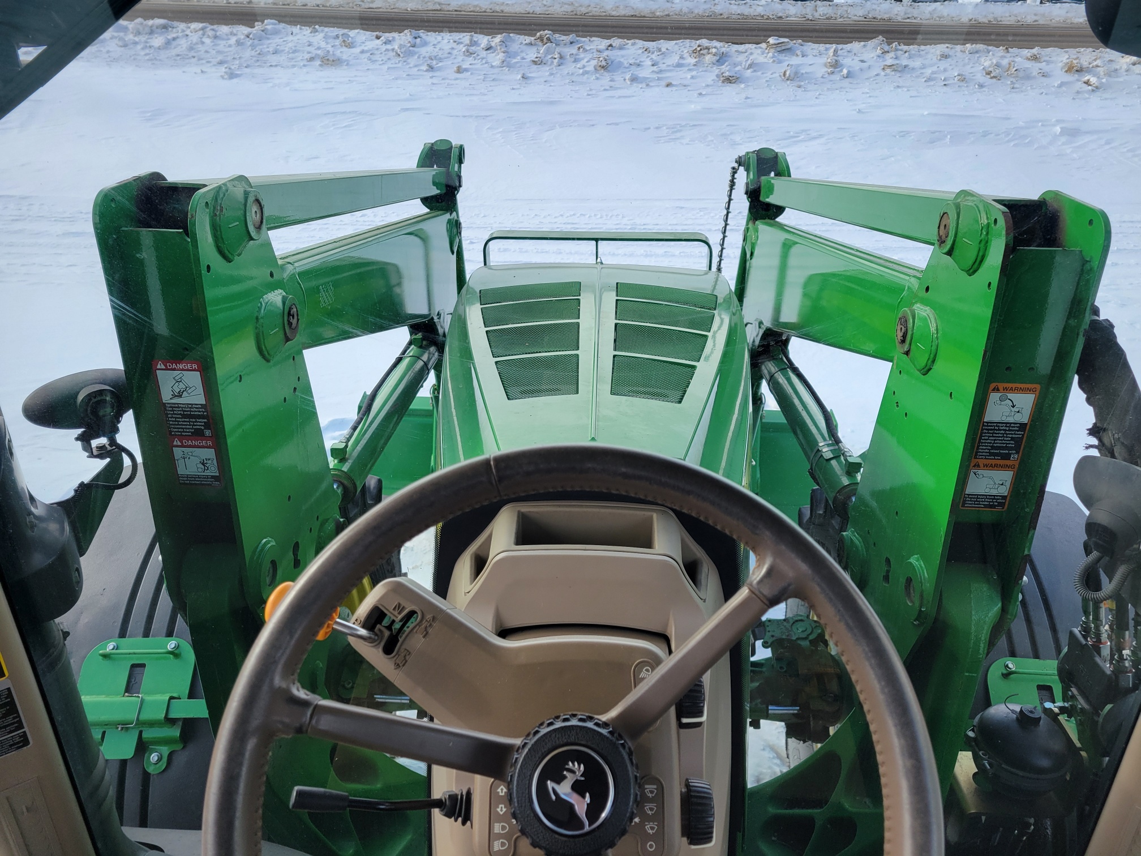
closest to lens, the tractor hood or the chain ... the tractor hood
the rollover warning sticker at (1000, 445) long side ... 1 ft
